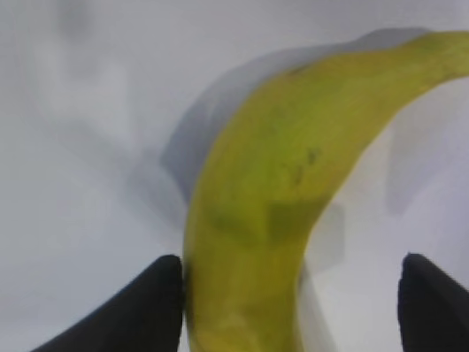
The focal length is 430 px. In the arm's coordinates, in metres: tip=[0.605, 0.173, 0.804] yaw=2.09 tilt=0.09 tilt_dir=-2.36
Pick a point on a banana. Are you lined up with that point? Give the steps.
Banana: pixel (283, 203)
Going straight down, the gripper lands at: (291, 286)
Gap right in the image ≈ -0.003 m
Gap up in the image ≈ 0.026 m
Image right, in the arm's axes = (cos(yaw), sin(yaw)) = (cos(2.09), sin(2.09)) = (-0.496, 0.868)
Image up, in the arm's axes = (-sin(yaw), cos(yaw)) = (-0.868, -0.496)
Move = gap right · image right + gap up · image up = -0.003 · (-0.496, 0.868) + 0.026 · (-0.868, -0.496) = (-0.021, -0.015) m
Goal = tip + move = (0.605, 0.173) + (-0.021, -0.015) = (0.584, 0.158) m
Distance to move = √((-0.021)² + (-0.015)²) = 0.026 m
Lined up (within 0.02 m)? 0.026 ≥ 0.02, so no
